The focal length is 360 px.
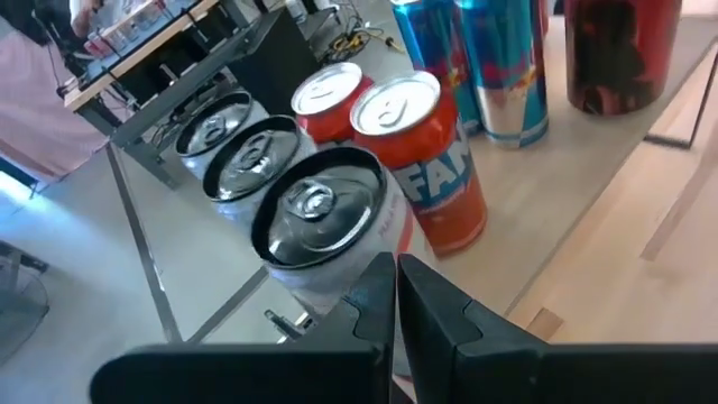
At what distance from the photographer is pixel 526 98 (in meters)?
0.263

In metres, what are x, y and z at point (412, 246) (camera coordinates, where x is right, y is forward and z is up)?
(0.018, 0.131, -0.015)

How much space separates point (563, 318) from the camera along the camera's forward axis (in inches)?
13.32

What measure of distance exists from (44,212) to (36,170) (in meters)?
0.450

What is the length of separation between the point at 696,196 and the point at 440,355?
43.1cm

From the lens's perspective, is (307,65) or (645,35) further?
(307,65)

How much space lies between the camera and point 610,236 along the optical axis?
1.202 ft

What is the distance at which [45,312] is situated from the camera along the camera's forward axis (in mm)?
2362

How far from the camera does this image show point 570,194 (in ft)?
0.836

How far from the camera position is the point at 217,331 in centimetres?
165.4

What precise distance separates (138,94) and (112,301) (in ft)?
4.656

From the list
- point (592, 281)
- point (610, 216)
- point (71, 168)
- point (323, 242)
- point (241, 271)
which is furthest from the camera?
point (71, 168)

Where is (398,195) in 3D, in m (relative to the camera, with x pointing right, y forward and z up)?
(0.013, 0.125, 0.003)

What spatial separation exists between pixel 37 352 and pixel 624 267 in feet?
9.572

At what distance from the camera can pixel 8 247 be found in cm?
262.3

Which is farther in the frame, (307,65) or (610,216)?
(307,65)

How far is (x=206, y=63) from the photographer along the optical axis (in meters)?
2.340

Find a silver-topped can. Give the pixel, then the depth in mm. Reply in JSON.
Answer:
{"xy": [318, 229], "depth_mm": 122}
